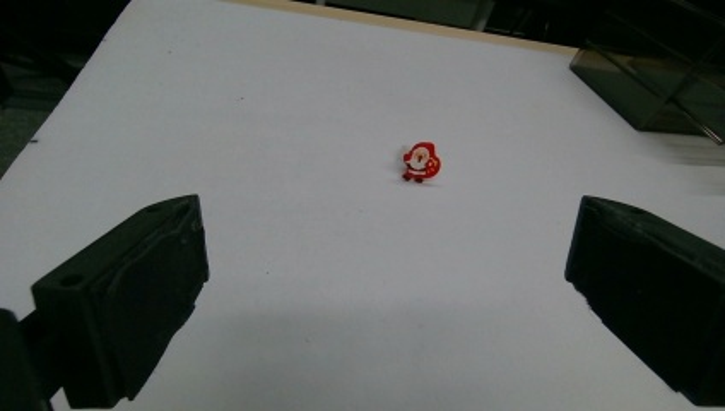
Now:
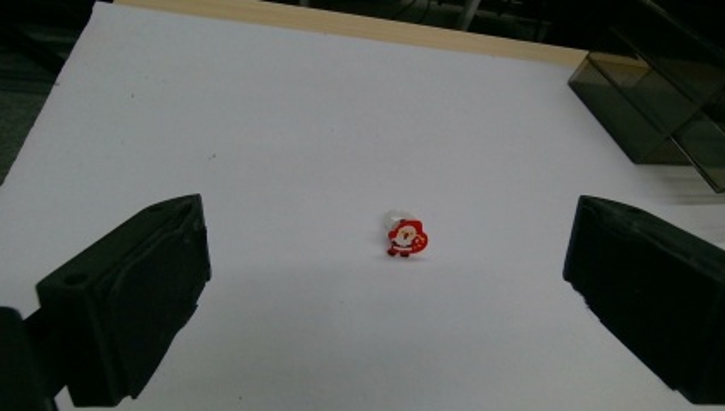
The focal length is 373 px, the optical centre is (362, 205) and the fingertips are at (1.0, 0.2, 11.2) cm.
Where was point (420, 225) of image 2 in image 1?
[432, 148]
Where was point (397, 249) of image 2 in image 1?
[412, 172]
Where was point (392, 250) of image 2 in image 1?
[407, 175]
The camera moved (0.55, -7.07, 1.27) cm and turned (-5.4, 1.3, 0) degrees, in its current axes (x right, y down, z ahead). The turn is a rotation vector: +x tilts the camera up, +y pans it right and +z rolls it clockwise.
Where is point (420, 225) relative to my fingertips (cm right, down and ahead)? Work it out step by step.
In image 1: (432, 148)
Lens distortion: small
Without the rotation = (432, 148) rotated by (5.4, -1.3, 0) degrees = (425, 112)
Shift in y = 112 - 225 = -113 px
Pixels from centre = 112 - 205 = -93 px
Depth = (focal length * move down - pixels from centre * move ahead) / shift = (373 * (-7.07) - (-93) * 1.27) / (-113) = (-2637.11 - (-118.11)) / (-113) = -2519 / (-113) = 22.3 cm
Right of the camera = (x - centre x) * depth / focal length = (420 - 362) * 22.3 / 373 = 3.5 cm
Down from the camera = (y - centre y) * depth / focal length = (225 - 205) * 22.3 / 373 = 1.2 cm
Offset = (right, down, depth) - fingertips = (3.5, 1.2, 22.3) - (1.0, 0.2, 11.2) = (2.5, 1.0, 11.1) cm
Between the fingers? no
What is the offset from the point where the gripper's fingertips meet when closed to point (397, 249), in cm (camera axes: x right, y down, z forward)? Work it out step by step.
In image 1: (412, 172)
Lens distortion: small
Without the rotation = (412, 172) rotated by (5.4, -1.3, 0) degrees = (404, 136)
Shift in y = 136 - 249 = -113 px
Pixels from centre = 136 - 205 = -69 px
Depth = (focal length * move down - pixels from centre * move ahead) / shift = (373 * (-7.07) - (-69) * 1.27) / (-113) = (-2637.11 - (-87.63)) / (-113) = -2549.48 / (-113) = 22.6 cm
Right of the camera = (x - centre x) * depth / focal length = (397 - 362) * 22.6 / 373 = 2.1 cm
Down from the camera = (y - centre y) * depth / focal length = (249 - 205) * 22.6 / 373 = 2.7 cm
Offset = (right, down, depth) - fingertips = (2.1, 2.7, 22.6) - (1.0, 0.2, 11.2) = (1.1, 2.5, 11.4) cm
Between the fingers? no
